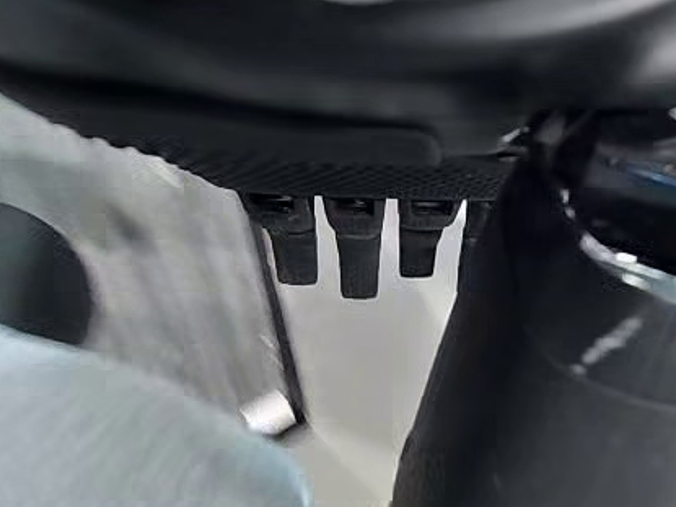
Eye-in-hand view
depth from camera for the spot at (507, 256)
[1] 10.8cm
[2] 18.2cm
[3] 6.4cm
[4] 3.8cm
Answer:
3
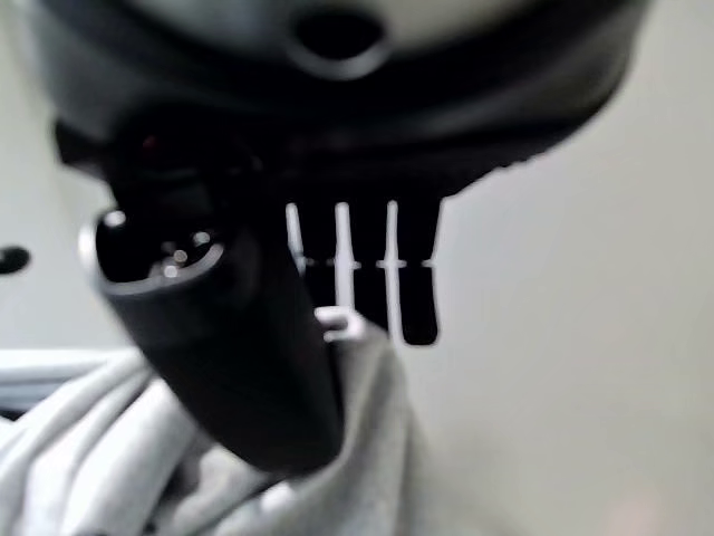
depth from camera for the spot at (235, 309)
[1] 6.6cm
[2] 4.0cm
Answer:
1
